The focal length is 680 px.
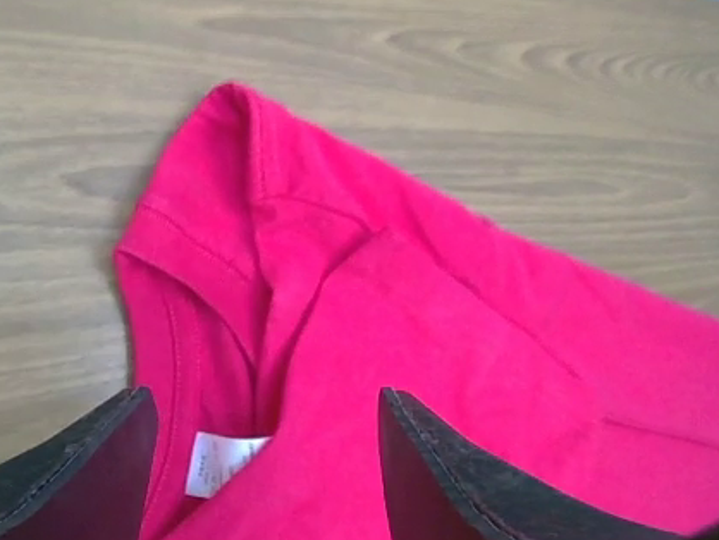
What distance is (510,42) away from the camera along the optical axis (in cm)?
39.1

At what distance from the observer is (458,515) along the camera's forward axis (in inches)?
3.50

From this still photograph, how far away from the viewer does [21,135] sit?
0.793ft

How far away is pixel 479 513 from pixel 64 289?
0.667 feet

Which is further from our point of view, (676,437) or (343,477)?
(676,437)

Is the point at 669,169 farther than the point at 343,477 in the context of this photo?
Yes

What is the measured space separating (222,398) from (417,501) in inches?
6.24

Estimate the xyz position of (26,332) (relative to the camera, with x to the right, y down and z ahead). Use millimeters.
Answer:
(-120, 22, 232)

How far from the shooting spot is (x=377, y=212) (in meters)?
0.308

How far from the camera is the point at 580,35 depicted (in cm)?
42.5

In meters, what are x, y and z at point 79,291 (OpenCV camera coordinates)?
(-0.105, 0.008, 0.244)

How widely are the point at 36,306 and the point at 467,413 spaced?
7.86 inches

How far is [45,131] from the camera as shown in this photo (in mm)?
247

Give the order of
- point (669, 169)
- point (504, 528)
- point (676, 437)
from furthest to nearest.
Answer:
point (669, 169), point (676, 437), point (504, 528)

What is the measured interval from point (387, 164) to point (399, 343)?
8.2 cm

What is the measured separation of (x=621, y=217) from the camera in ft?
1.384

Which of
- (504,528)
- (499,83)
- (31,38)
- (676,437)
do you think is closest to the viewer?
(504,528)

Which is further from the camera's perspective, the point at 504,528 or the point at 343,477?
the point at 343,477

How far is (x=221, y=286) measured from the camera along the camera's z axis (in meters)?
0.265

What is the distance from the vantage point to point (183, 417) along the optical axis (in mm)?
252

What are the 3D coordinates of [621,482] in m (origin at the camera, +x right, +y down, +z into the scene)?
(0.148, 0.121, 0.386)

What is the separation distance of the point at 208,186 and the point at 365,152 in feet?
0.255

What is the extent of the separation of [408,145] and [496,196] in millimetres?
60
